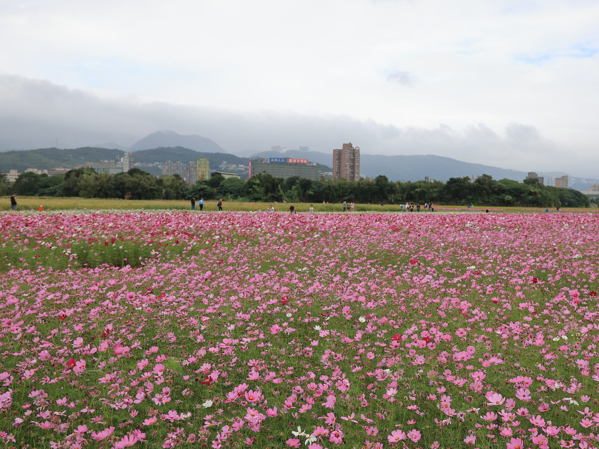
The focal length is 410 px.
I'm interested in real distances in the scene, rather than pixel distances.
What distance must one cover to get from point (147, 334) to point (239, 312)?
1.47 meters

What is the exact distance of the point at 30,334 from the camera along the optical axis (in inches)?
260

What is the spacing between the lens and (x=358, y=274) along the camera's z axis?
10.0 metres

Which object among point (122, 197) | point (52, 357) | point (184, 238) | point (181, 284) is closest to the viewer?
point (52, 357)

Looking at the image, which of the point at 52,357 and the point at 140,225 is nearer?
the point at 52,357

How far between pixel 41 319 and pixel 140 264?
5706 mm

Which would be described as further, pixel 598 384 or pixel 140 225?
pixel 140 225

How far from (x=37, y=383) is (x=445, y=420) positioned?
4.59 meters

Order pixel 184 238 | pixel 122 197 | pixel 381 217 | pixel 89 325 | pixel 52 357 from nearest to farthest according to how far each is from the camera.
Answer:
pixel 52 357
pixel 89 325
pixel 184 238
pixel 381 217
pixel 122 197

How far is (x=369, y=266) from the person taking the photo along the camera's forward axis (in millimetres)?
10841

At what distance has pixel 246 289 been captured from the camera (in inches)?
336

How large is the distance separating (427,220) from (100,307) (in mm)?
15101

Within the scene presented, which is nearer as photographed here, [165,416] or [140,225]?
[165,416]

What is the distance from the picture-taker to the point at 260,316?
22.7 ft

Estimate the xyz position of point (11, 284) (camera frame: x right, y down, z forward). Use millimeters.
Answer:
(-6198, 1365, 9719)

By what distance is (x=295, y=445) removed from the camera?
3.48 m

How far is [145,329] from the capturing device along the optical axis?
21.6 ft

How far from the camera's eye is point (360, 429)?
3689 millimetres

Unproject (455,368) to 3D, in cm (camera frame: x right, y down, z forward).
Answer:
(190, 176, 476)

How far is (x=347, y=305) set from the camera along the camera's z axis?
288 inches

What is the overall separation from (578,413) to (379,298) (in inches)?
167

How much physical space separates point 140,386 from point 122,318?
2508mm

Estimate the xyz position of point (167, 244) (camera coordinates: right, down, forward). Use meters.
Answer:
(-4.28, 0.73, 14.26)
